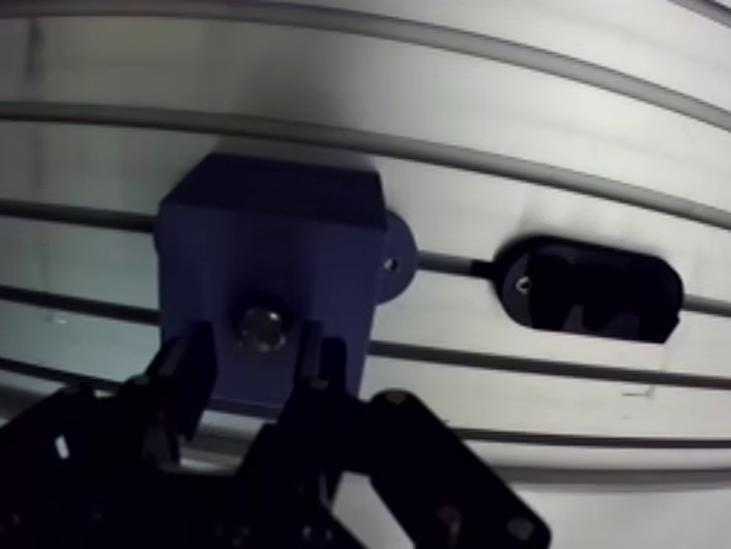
[request] What is the depth value of the spot at <420, 140>?
[reply] 23.3 cm
[request] Please tell me the depth of the spot at <266, 60> as seen from the camera.
[reply] 21.6 cm
[request] Tell me how far into the scene the spot at <670, 184> sits, measured from the camera.
[reply] 24.1 cm
[request] Find the distance between the spot at <425, 380> and the camera.
[reply] 28.5 cm
